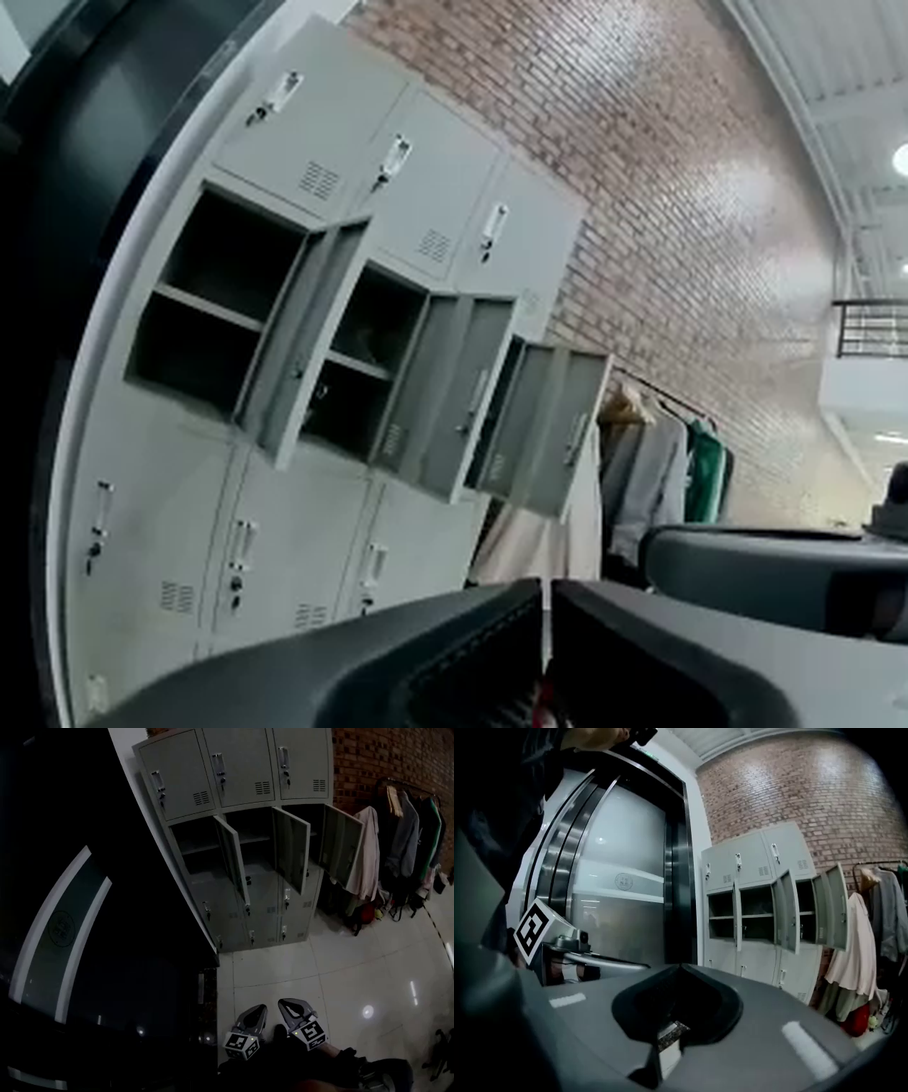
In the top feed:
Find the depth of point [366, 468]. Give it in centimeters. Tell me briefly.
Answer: Looks like 92 cm.
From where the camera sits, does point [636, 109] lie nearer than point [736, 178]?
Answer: yes
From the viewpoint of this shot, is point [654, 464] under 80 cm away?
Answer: no
